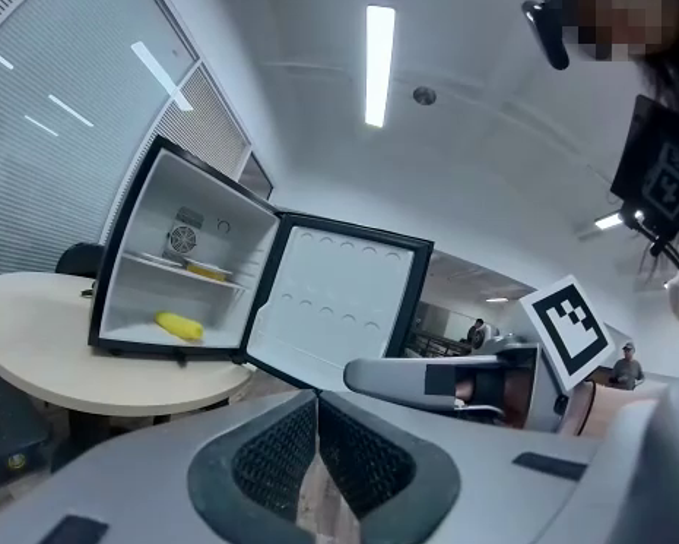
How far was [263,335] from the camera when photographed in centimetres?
55.5

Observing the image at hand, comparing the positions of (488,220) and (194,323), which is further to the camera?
(488,220)

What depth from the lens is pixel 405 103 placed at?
230.8 cm

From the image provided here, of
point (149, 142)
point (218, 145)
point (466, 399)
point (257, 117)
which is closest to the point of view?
point (466, 399)

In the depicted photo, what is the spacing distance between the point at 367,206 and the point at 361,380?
3111 mm

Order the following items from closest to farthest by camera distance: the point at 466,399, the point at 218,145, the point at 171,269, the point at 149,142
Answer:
the point at 466,399
the point at 171,269
the point at 149,142
the point at 218,145

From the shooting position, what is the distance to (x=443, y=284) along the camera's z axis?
12.339 ft

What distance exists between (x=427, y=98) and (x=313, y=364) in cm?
210.4

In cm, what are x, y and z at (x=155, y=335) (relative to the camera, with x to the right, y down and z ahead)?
(-43.2, 15.1, 40.5)

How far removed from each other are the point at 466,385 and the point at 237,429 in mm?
127

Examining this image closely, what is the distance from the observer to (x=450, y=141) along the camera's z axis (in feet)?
8.70

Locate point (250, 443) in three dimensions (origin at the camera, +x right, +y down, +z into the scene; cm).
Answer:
(-2.8, 5.8, 5.8)

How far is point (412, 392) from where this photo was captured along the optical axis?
11.4cm

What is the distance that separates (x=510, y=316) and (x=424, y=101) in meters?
3.71

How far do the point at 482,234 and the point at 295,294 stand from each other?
3148 millimetres

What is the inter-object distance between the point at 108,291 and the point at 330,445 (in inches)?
19.29

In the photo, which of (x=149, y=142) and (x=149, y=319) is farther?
(x=149, y=142)

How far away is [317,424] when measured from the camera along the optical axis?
97 mm

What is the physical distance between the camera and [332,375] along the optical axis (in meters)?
0.50

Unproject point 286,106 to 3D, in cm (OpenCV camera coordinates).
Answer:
(-64.0, -220.9, 248.2)

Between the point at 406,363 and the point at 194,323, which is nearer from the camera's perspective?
the point at 406,363

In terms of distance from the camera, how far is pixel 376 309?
518 mm

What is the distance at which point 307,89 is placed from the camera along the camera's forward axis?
7.718 feet
